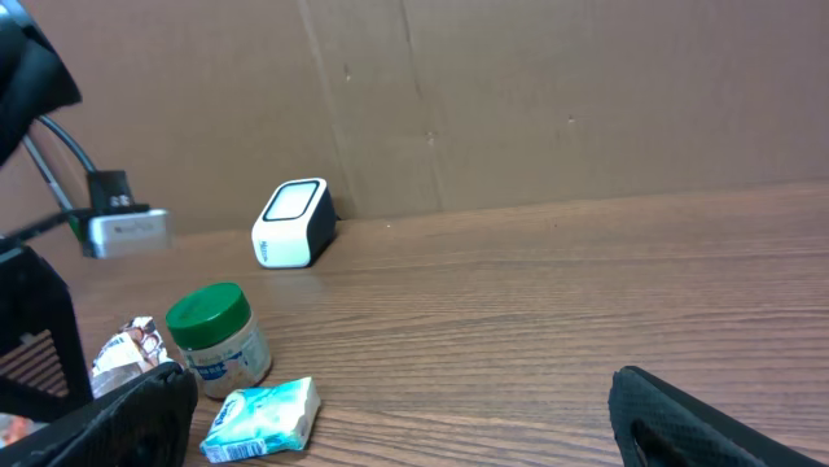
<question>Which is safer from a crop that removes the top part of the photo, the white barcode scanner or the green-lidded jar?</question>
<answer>the green-lidded jar</answer>
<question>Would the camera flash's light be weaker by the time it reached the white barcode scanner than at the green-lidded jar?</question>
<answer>yes</answer>
